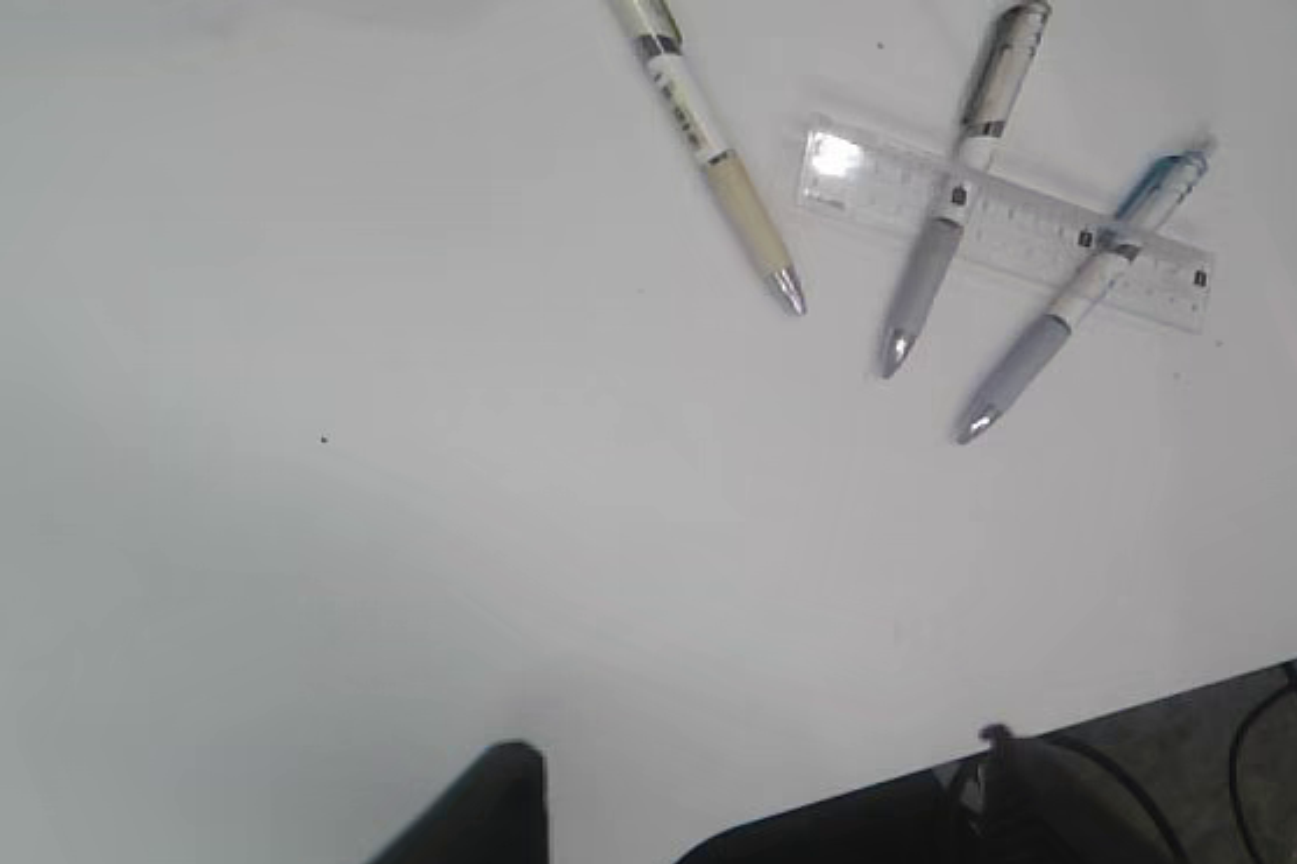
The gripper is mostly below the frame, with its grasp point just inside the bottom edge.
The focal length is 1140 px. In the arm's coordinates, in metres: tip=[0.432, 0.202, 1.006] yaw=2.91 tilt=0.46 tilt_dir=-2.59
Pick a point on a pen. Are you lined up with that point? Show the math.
Pen: pixel (685, 91)
Spot straight below the gripper: (498, 587)
Gap right in the image ≈ 0.055 m
Gap up in the image ≈ 0.151 m
Image right, in the arm's axes = (cos(yaw), sin(yaw)) = (cos(2.91), sin(2.91)) = (-0.973, 0.230)
Image up, in the arm's axes = (-sin(yaw), cos(yaw)) = (-0.230, -0.973)
Move = gap right × image right + gap up × image up = 0.055 × (-0.973, 0.230) + 0.151 × (-0.230, -0.973) = (-0.088, -0.134) m
Goal = tip + move = (0.432, 0.202) + (-0.088, -0.134) = (0.344, 0.068) m
Length of the move = √((-0.088)² + (-0.134)²) = 0.160 m
Lined up (within 0.02 m)? 0.160 ≥ 0.02, so no
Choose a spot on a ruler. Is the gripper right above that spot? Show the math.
Ruler: pixel (862, 180)
Spot straight below the gripper: (498, 587)
Gap right in the image ≈ 0.118 m
Gap up in the image ≈ 0.132 m
Image right, in the arm's axes = (cos(yaw), sin(yaw)) = (cos(2.91), sin(2.91)) = (-0.973, 0.230)
Image up, in the arm's axes = (-sin(yaw), cos(yaw)) = (-0.230, -0.973)
Move = gap right × image right + gap up × image up = 0.118 × (-0.973, 0.230) + 0.132 × (-0.230, -0.973) = (-0.145, -0.101) m
Goal = tip + move = (0.432, 0.202) + (-0.145, -0.101) = (0.287, 0.101) m
Length of the move = √((-0.145)² + (-0.101)²) = 0.177 m
Lined up (within 0.02 m)? 0.177 ≥ 0.02, so no
